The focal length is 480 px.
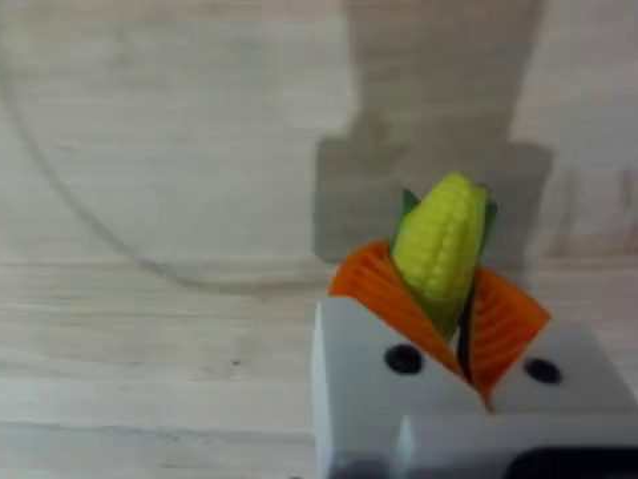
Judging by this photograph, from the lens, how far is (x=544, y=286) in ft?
0.87

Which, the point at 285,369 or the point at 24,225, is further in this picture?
the point at 285,369

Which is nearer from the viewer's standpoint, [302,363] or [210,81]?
[210,81]

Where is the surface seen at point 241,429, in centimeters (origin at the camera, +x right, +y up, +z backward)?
(-5.5, -13.5, -34.1)

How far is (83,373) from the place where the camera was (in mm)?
324

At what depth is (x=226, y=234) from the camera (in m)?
0.26

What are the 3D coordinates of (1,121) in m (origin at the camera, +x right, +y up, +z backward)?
(-0.158, 0.059, -0.236)

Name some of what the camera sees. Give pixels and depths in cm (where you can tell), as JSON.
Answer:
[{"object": "desk", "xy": [145, 159], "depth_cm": 24.1}, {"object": "vegetable", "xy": [441, 246]}]

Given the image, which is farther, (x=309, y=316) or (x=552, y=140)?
(x=309, y=316)

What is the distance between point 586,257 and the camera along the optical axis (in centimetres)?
25.4

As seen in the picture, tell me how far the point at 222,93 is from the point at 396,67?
79 mm

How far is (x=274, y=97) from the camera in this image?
0.22m

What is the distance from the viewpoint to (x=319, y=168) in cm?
23.8

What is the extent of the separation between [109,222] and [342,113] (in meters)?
0.14

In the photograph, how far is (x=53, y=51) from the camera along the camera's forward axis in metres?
0.22

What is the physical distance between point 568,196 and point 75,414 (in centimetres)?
35.0

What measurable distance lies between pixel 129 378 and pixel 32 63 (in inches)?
8.04

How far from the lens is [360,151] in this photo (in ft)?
0.76
